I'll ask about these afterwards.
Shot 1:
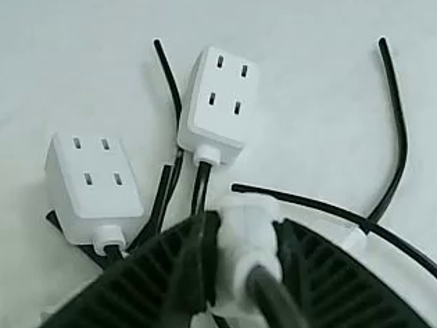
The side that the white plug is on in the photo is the left.
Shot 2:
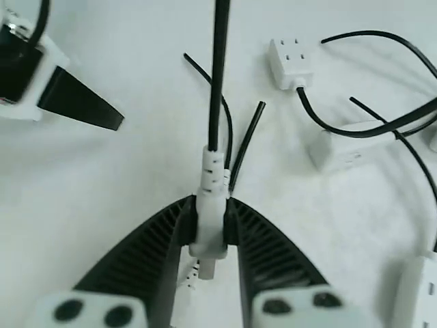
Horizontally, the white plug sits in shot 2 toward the right.
